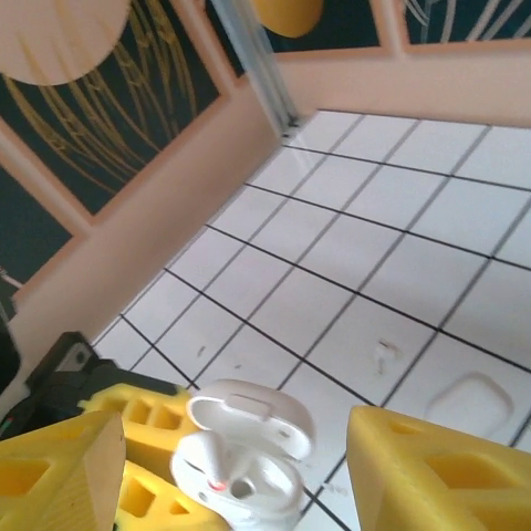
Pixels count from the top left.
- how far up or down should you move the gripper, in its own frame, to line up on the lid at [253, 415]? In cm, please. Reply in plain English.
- The gripper's vertical error to the lid at [253, 415], expressed in its own frame, is 3.3 cm down.
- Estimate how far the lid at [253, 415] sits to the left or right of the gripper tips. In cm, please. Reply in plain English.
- 0.7 cm right to line up with the lid at [253, 415].
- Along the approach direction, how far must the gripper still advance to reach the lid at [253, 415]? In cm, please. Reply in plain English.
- That'd be 3.7 cm.
